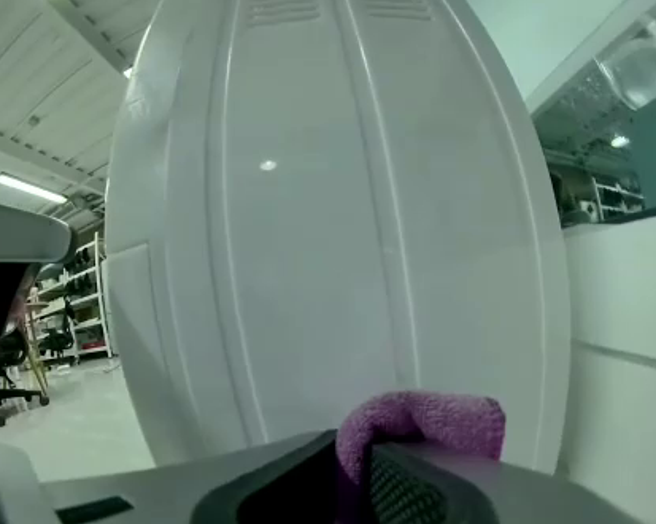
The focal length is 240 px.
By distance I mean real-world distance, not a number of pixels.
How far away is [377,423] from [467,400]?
1.53 inches

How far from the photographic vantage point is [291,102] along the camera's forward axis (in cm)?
12.5

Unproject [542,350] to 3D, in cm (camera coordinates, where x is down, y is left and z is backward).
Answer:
(4.8, -12.9, -10.5)

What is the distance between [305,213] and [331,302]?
44 millimetres

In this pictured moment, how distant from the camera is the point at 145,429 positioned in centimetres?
10.6

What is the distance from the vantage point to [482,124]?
12.3 cm

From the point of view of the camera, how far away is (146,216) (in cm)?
11.8

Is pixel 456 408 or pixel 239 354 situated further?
pixel 239 354

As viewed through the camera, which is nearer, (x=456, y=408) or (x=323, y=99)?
(x=456, y=408)

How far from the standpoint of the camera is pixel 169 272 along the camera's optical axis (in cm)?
11.5

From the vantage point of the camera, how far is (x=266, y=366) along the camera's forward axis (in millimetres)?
108

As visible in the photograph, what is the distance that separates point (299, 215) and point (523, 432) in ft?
0.617

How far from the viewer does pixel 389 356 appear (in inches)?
4.20

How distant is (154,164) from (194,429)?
149mm

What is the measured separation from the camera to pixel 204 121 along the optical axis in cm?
12.5

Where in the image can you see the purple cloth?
(426, 419)

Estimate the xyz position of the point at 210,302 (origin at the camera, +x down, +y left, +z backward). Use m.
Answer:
(0.018, 0.058, -0.113)
